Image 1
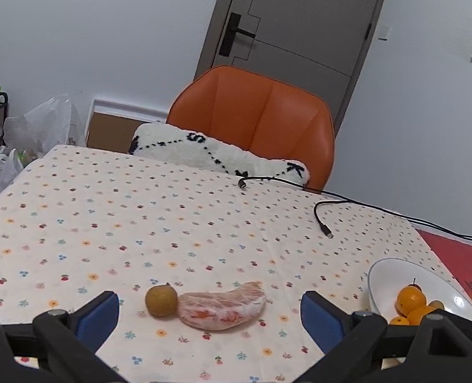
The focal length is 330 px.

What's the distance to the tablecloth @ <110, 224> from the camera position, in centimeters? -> 32.7 centimeters
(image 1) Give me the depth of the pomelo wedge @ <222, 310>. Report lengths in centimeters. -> 24.2 centimeters
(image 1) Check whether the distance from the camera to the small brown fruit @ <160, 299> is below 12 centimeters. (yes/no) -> no
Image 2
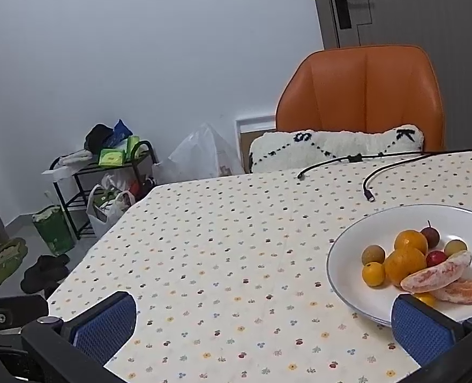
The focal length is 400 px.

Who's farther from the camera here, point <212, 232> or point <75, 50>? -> point <75, 50>
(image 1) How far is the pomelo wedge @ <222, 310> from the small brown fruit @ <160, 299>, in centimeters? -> 4.8 centimeters
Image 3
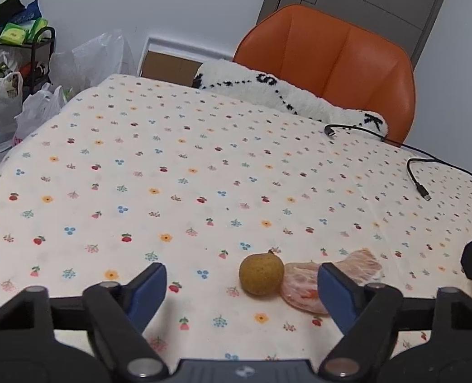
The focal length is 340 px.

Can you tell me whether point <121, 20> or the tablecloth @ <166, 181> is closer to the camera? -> the tablecloth @ <166, 181>
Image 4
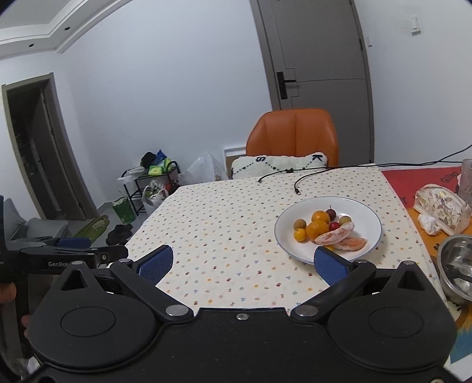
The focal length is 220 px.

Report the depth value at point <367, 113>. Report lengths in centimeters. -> 156.8 centimeters
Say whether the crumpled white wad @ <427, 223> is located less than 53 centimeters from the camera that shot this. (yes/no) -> yes
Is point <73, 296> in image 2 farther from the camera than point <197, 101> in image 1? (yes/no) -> no
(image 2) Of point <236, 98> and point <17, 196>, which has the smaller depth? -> point <236, 98>
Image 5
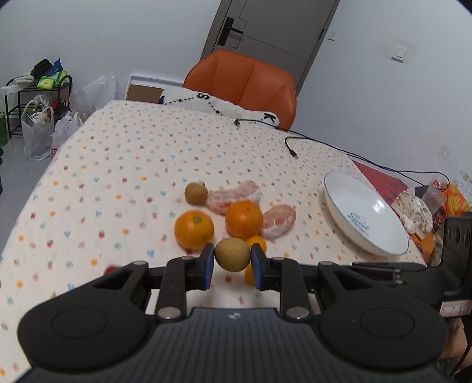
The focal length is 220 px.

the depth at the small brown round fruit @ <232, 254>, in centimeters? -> 14.3 centimeters
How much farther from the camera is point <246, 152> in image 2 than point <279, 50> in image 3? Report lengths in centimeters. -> 114.1 centimeters
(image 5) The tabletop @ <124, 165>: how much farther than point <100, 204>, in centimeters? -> 6.0 centimeters
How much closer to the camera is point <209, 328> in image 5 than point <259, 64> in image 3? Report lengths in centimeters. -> 73.5 centimeters
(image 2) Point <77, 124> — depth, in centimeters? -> 223.8 centimeters
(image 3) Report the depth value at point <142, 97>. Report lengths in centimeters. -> 37.7 centimeters
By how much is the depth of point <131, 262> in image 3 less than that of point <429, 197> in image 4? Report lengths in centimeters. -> 15.9 centimeters
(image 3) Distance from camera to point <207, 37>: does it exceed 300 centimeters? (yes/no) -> no
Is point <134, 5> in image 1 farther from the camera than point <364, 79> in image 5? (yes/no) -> yes
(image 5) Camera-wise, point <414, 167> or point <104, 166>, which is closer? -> point <104, 166>
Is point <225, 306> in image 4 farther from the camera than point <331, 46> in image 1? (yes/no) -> no
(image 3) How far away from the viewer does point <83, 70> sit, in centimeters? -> 128.5 centimeters
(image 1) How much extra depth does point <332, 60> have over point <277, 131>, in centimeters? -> 74.1 centimeters
